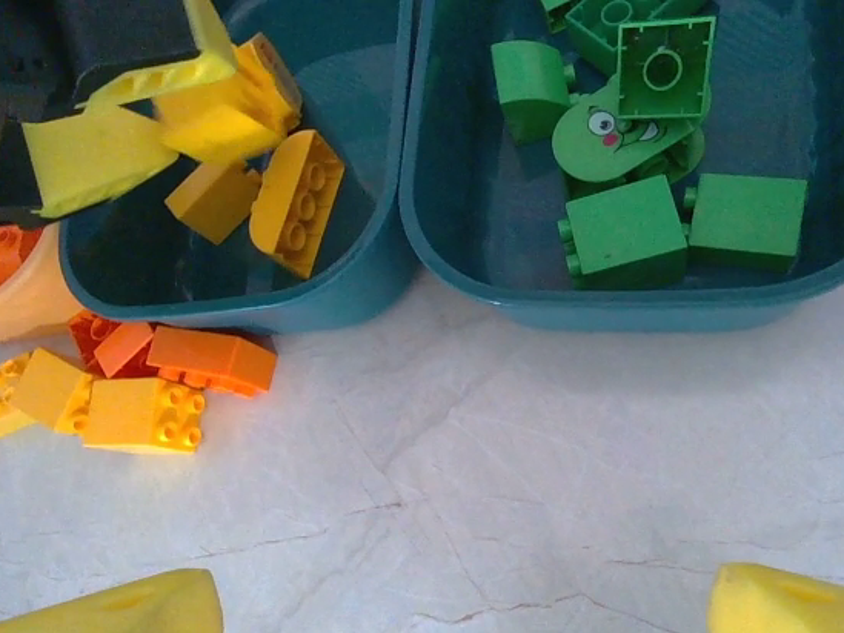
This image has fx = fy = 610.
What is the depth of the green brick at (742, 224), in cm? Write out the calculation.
Real span ≈ 3.4 cm
Endpoints: (737, 266), (748, 177)
Apparent span = sqrt((748 - 737)^2 + (266 - 177)^2) = 90 px
Depth = focal length * real span / apparent span = 610 * 3.4 / 90 = 23.0 cm
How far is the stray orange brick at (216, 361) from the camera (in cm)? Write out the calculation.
Real span ≈ 5.7 cm
Endpoints: (149, 349), (273, 372)
Apparent span = sqrt((273 - 149)^2 + (372 - 349)^2) = 126 px
Depth = focal length * real span / apparent span = 610 * 5.7 / 126 = 27.6 cm
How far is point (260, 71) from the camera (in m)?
0.276
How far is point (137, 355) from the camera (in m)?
0.285
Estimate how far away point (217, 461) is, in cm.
29.2
